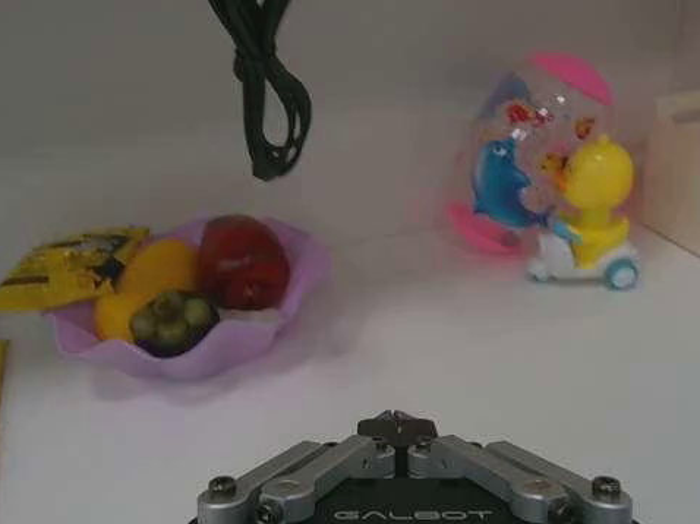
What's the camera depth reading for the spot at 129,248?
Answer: ~18.7 inches
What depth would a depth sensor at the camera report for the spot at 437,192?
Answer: ~23.8 inches
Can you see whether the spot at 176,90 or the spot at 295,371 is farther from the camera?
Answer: the spot at 176,90
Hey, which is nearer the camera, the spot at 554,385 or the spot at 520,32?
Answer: the spot at 554,385
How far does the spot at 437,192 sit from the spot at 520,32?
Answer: ~6.7 inches
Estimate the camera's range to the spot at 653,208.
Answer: ~21.9 inches
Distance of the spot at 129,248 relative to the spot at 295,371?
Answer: ~6.9 inches
